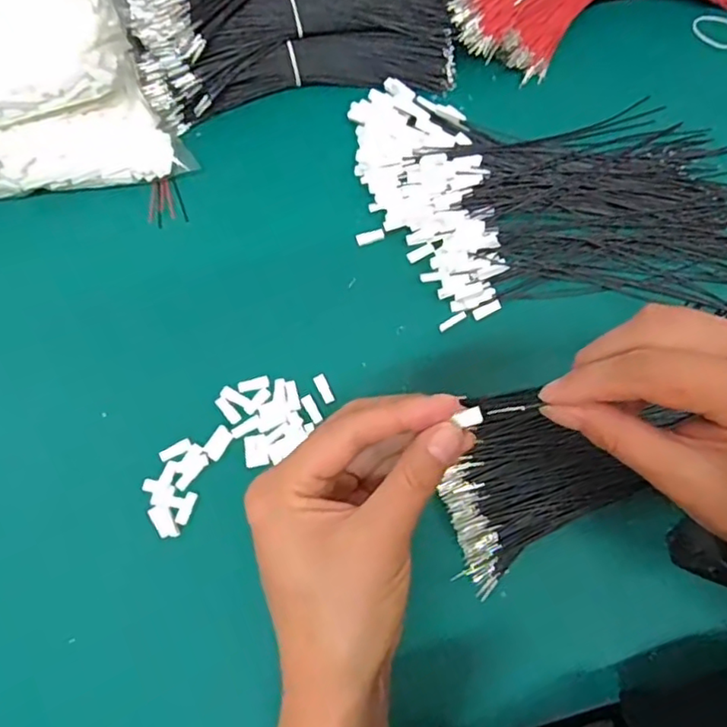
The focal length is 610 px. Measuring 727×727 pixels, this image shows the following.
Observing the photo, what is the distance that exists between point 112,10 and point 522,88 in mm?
296

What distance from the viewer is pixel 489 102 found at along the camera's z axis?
0.473m

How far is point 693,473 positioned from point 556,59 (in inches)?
15.05

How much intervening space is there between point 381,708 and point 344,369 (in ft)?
0.703

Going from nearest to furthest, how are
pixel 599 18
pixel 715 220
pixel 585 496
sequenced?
pixel 585 496
pixel 715 220
pixel 599 18

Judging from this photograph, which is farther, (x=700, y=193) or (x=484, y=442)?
(x=700, y=193)

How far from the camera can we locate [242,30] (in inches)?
17.40

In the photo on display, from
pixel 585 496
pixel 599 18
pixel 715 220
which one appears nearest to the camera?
pixel 585 496

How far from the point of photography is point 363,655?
9.08 inches

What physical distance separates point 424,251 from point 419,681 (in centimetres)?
27.2

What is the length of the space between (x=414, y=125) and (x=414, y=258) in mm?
102

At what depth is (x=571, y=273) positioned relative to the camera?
412 millimetres

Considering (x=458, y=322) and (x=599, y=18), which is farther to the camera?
(x=599, y=18)

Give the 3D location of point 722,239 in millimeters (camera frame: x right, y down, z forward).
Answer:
(261, -89, 410)

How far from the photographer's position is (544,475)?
0.362 m

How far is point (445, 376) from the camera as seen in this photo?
0.418m

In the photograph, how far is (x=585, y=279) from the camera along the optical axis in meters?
0.411

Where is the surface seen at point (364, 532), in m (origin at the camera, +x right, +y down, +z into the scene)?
(0.003, 0.065, 0.237)

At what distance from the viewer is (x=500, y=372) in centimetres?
41.6

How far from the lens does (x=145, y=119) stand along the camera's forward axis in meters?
0.450

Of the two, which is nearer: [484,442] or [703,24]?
[484,442]

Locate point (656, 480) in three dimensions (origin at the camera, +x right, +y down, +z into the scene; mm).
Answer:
(116, 46, 226)

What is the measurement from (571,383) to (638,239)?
0.232m
